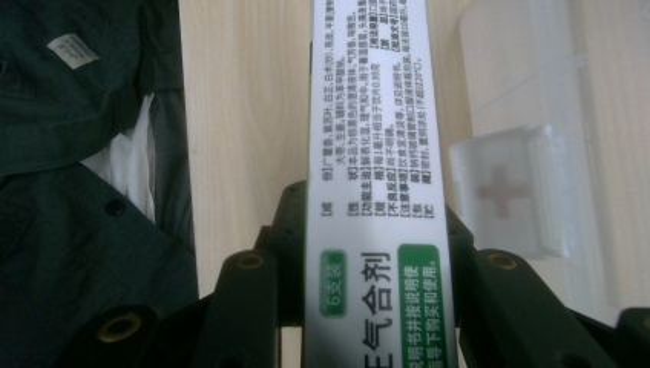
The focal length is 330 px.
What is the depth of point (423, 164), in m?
0.08
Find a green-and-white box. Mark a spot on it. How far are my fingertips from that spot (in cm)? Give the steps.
Where the fingertips would meet: at (350, 203), depth ≈ 11.2 cm
Green-and-white box: at (377, 275), depth ≈ 7.0 cm
Forward = object depth − fingertip depth = 7.0 − 11.2 = -4.2 cm
Right of the fingertips ≈ 0.2 cm
Down from the fingertips ≈ 1.3 cm
Total distance = √(forward² + right² + down²) = √((-4.2)² + 0.2² + 1.3²) = 4.4 cm
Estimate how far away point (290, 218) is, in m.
0.09
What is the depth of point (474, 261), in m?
0.07
